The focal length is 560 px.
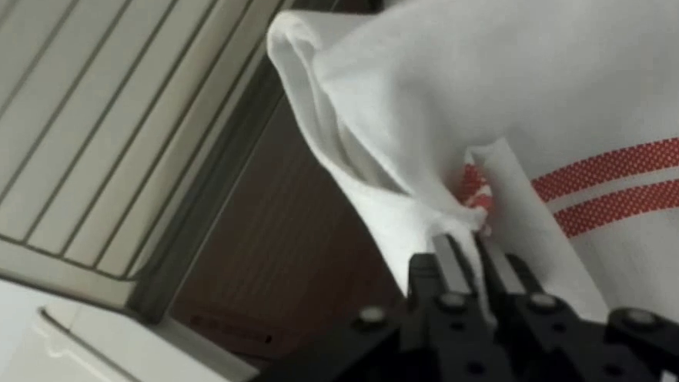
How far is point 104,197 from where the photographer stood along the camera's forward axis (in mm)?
170

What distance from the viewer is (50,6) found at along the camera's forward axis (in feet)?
0.48

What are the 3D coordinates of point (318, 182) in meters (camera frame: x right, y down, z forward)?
(-0.013, -0.005, 0.344)

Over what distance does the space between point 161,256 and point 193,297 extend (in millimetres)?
93

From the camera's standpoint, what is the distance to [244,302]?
1.029 ft

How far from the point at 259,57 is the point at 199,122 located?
1.31 inches

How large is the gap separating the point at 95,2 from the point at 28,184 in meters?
0.05

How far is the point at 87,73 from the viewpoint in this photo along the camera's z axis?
157 millimetres

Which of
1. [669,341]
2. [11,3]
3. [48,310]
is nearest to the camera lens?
[669,341]

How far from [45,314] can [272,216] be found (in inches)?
5.29

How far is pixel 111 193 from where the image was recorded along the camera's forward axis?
17.1 centimetres

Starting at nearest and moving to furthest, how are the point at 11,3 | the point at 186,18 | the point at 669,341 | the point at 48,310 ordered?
1. the point at 669,341
2. the point at 11,3
3. the point at 186,18
4. the point at 48,310

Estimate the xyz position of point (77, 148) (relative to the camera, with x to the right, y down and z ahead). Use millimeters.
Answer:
(-72, -12, 160)

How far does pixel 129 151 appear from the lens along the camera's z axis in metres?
0.17

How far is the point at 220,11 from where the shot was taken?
18.4cm

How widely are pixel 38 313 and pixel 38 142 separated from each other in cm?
7.8

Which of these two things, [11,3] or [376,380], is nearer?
[376,380]

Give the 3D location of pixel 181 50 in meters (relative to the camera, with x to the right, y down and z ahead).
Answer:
(-0.049, -0.043, 0.178)

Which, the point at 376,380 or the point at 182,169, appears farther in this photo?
the point at 182,169

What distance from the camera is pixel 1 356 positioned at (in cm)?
20.7

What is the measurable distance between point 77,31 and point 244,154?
0.07 metres

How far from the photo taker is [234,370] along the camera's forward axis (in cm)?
17.9
